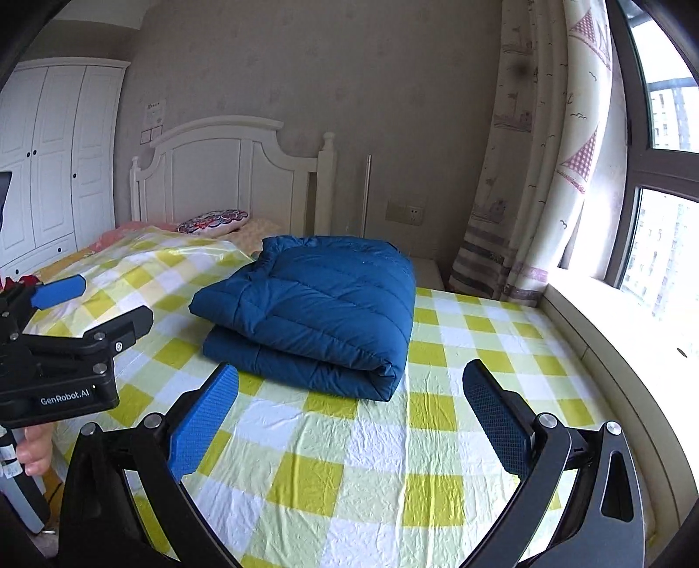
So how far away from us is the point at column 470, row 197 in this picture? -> The camera's distance to the point at column 470, row 197 comes out to 116.6 cm.
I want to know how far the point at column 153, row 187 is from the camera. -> The scene depth at the point at column 153, row 187 is 139.6 cm.
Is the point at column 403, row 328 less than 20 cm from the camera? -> no
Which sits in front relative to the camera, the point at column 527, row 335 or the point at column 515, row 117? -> Looking at the point at column 527, row 335 and the point at column 515, row 117, what sits nearer the lens is the point at column 527, row 335.
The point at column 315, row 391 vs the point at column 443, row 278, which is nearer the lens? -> Out of the point at column 315, row 391 and the point at column 443, row 278, closest to the camera is the point at column 315, row 391.
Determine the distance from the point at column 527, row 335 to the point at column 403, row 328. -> The point at column 527, row 335 and the point at column 403, row 328 sit about 32.3 cm from each other.
